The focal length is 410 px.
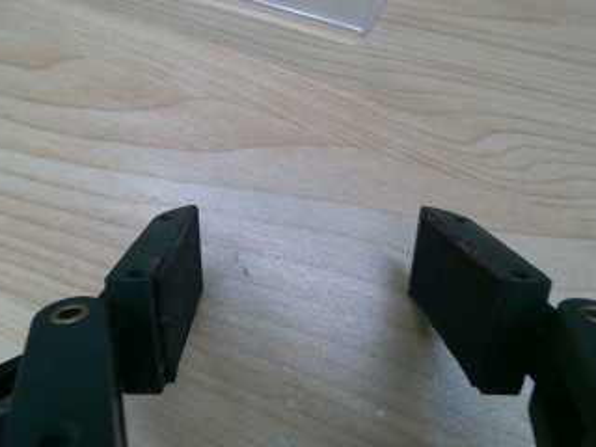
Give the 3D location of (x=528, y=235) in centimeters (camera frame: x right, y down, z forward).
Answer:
(6.8, 0.4, 12.4)

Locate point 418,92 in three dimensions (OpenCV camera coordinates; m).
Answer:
(0.044, -0.048, 0.150)

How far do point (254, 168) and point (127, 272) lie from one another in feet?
0.233

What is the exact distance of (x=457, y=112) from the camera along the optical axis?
0.481 feet

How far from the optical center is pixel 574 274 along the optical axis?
118 mm

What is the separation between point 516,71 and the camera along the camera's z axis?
158 millimetres

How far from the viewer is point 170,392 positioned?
0.097 metres

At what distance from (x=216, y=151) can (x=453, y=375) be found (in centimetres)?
9.5

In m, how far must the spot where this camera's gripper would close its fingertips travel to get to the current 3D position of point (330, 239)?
0.010

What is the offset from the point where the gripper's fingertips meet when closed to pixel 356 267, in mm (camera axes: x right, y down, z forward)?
(14, 6, 3)

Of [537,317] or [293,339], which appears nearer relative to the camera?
[537,317]

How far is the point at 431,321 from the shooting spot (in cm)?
10.1

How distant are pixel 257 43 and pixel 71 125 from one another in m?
0.076

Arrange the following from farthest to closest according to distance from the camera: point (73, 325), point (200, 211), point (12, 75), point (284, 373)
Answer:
point (12, 75)
point (200, 211)
point (284, 373)
point (73, 325)

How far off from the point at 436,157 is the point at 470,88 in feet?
0.122

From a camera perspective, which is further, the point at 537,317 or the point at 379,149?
the point at 379,149

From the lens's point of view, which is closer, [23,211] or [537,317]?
[537,317]

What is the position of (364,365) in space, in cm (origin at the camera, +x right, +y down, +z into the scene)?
(1.6, 3.6, 10.3)

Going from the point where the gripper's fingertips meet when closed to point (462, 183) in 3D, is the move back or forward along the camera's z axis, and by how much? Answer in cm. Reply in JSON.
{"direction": "forward", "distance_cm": 1.9}

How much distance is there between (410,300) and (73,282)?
0.093m

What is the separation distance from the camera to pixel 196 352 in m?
0.102

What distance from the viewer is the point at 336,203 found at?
126mm

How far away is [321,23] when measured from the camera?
167 mm

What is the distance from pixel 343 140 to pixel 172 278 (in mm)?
85

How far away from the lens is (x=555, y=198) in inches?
5.15

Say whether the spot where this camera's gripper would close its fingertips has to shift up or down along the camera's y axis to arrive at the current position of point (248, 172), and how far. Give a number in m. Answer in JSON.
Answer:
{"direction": "up", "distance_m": 0.023}

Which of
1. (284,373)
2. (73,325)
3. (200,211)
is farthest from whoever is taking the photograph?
(200,211)
